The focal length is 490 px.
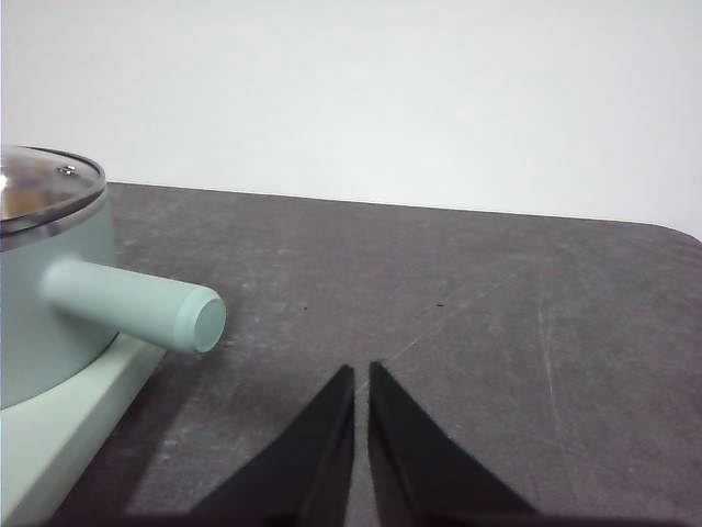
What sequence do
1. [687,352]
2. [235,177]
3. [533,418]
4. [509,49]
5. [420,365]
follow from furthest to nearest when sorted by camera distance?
[235,177]
[509,49]
[687,352]
[420,365]
[533,418]

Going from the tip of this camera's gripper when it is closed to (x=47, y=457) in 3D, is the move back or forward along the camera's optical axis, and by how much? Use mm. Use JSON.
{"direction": "forward", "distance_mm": 92}

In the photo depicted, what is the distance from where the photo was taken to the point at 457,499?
6.9 cm

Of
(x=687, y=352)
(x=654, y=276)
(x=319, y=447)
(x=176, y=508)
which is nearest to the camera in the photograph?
(x=319, y=447)

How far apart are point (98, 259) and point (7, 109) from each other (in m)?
0.618

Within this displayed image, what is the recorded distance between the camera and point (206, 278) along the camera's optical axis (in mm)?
492

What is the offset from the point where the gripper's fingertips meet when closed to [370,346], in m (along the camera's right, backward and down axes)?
(0.008, -0.280, 0.039)

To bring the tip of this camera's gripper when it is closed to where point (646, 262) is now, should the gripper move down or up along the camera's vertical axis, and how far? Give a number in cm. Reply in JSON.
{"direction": "up", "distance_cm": 2.8}

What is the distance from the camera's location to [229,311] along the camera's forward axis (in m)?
0.438

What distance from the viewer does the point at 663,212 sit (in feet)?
2.402

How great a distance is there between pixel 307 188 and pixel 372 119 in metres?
0.140

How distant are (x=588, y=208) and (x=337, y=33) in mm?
437

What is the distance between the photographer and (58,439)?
225 mm

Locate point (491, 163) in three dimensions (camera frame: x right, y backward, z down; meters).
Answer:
(0.190, -0.712, -0.142)

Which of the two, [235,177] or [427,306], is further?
[235,177]

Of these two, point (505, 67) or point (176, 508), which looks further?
point (505, 67)

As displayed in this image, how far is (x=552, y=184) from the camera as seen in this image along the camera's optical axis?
2.372 ft

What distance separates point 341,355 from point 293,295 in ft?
0.340

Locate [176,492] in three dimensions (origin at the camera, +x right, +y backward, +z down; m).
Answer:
(-0.099, -0.268, 0.124)

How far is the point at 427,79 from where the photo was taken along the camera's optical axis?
66.7 centimetres

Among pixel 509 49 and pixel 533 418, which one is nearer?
pixel 533 418

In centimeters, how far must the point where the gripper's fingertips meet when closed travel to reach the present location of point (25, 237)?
18.5

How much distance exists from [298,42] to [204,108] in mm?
162

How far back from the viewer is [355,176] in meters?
0.730

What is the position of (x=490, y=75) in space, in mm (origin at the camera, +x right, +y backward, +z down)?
(174, -661, -249)

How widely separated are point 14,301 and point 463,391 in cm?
27.9

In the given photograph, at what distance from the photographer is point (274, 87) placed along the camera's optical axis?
0.681m
